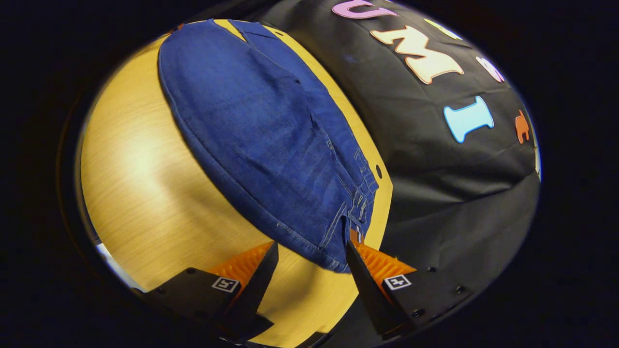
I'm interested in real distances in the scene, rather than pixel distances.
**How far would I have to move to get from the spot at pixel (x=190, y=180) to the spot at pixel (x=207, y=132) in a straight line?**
about 48 millimeters

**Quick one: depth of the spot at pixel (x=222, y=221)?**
about 105 millimeters

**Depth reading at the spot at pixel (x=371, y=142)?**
about 588 millimeters

